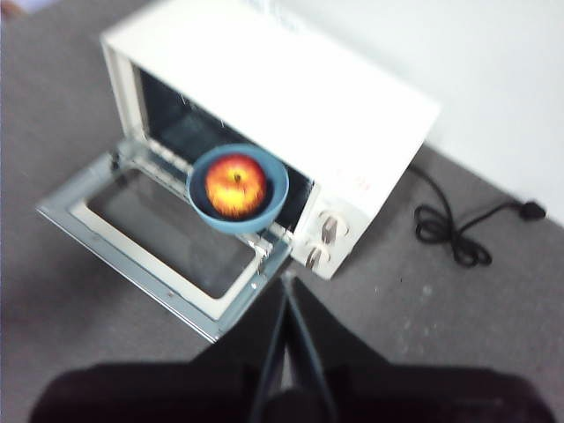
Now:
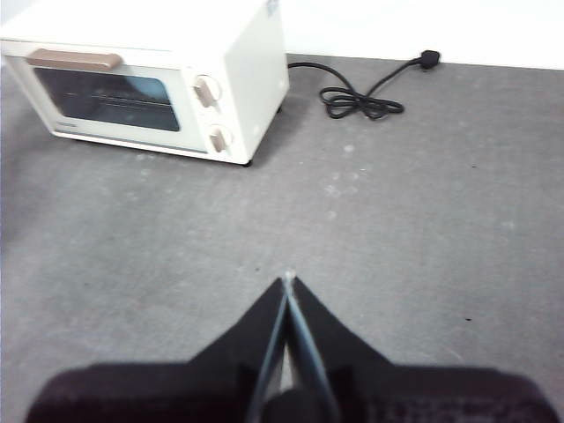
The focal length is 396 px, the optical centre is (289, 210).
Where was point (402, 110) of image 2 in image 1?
[490, 261]
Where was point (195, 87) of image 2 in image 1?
[324, 225]
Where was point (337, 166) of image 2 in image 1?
[410, 310]
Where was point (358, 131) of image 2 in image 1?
[440, 271]
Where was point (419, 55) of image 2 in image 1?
[522, 197]
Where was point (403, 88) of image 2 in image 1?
[497, 231]
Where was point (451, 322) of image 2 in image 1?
out of view
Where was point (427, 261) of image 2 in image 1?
out of view
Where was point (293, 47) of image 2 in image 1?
hidden
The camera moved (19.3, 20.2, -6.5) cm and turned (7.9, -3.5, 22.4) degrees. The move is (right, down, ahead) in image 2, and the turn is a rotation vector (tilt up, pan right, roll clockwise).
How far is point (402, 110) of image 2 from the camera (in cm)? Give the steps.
In image 1: (490, 261)
Lens distortion: small
With the camera's turn undone = (490, 261) rotated by (-7.9, 3.5, -22.4) degrees = (539, 229)
Parallax in x = 539 - 402 = 137 px
Pixels from centre = 539 - 289 = 250 px
Depth = (focal length * move right - pixels from centre * move ahead) / parallax = (396 * 19.3 - 250 * (-6.5)) / 137 = (7642.8 - (-1625)) / 137 = 9267.8 / 137 = 67.6 cm
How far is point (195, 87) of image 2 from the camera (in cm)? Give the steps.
In image 1: (324, 225)
Lens distortion: small
With the camera's turn undone = (324, 225) rotated by (-7.9, 3.5, -22.4) degrees = (362, 260)
Parallax in y = 260 - 87 = 173 px
Pixels from centre = 260 - 210 = 50 px
Depth = (focal length * move down - pixels from centre * move ahead) / parallax = (396 * 20.2 - 50 * (-6.5)) / 173 = (7999.2 - (-325)) / 173 = 8324.2 / 173 = 48.1 cm
